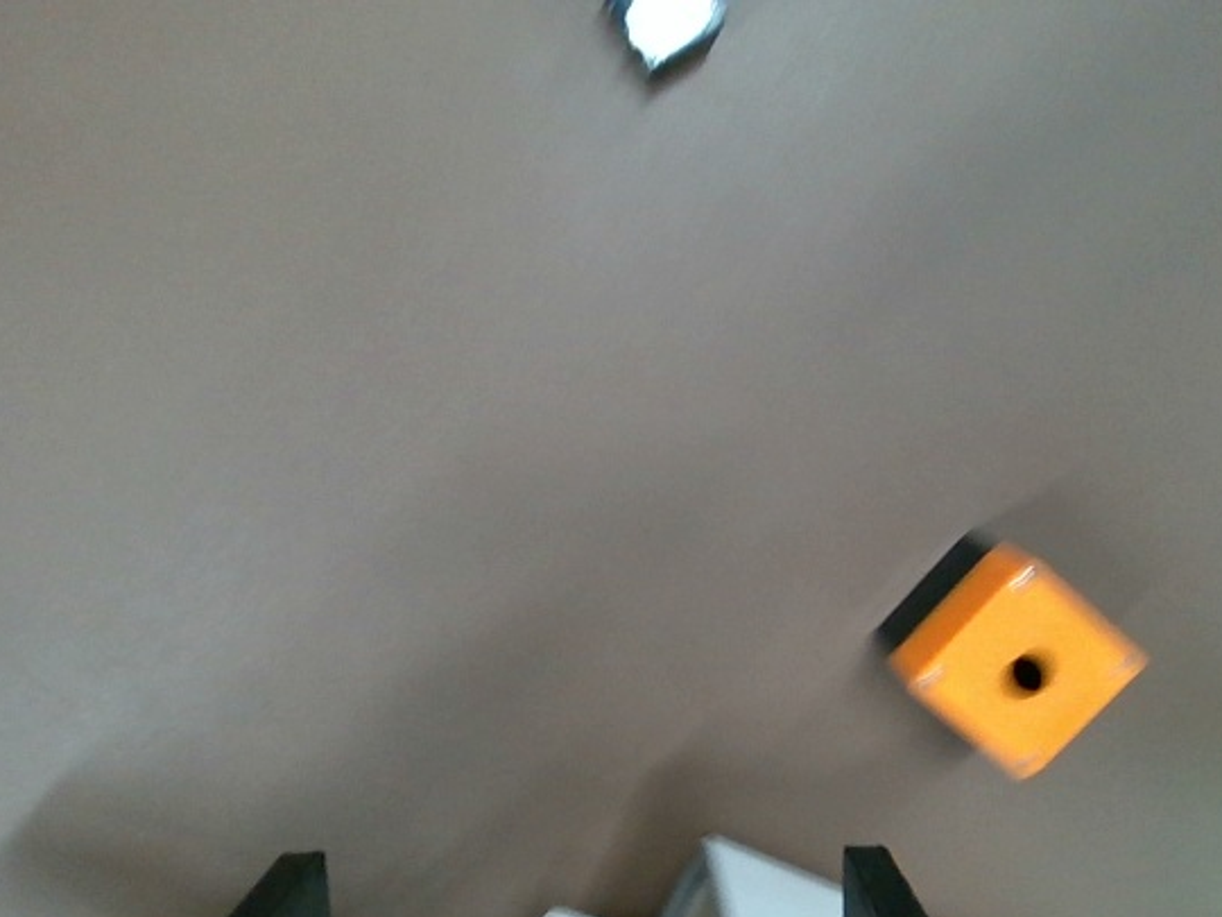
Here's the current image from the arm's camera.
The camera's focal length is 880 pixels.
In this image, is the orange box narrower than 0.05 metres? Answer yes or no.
No
